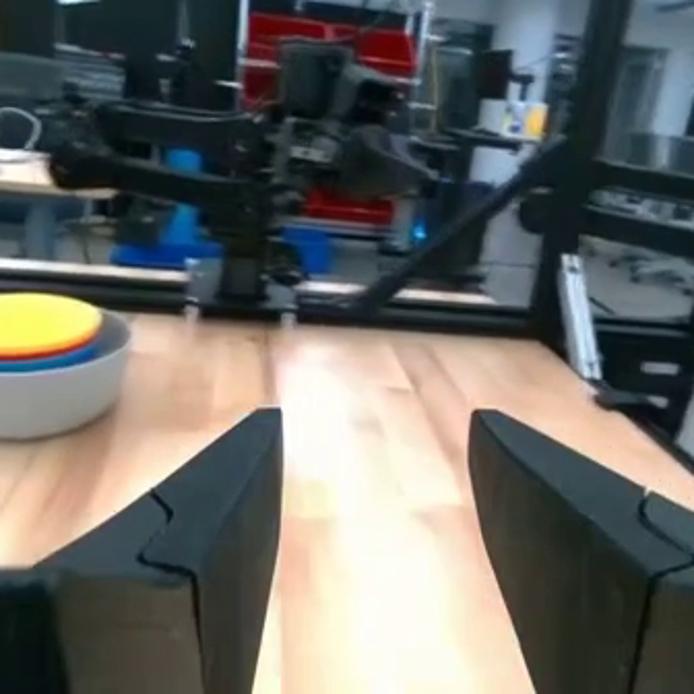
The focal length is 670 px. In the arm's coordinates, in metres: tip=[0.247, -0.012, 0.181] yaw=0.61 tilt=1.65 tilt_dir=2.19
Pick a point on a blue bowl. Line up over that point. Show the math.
Blue bowl: at (77, 356)
Where the gripper would land: below the image
Error right in the image ≈ -0.175 m
Error up in the image ≈ 0.365 m
Image right, in the arm's axes = (cos(yaw), sin(yaw)) = (cos(0.61), sin(0.61)) = (0.820, 0.573)
Image up, in the arm's axes = (-sin(yaw), cos(yaw)) = (-0.573, 0.820)
Move = error right × image right + error up × image up = -0.175 × (0.820, 0.573) + 0.365 × (-0.573, 0.820) = (-0.353, 0.199) m
Target = tip + move = (0.247, -0.012) + (-0.353, 0.199) = (-0.106, 0.187) m
Length of the move = √((-0.353)² + 0.199²) = 0.405 m
Lined up already (within 0.02 m)? 0.405 ≥ 0.02, so no
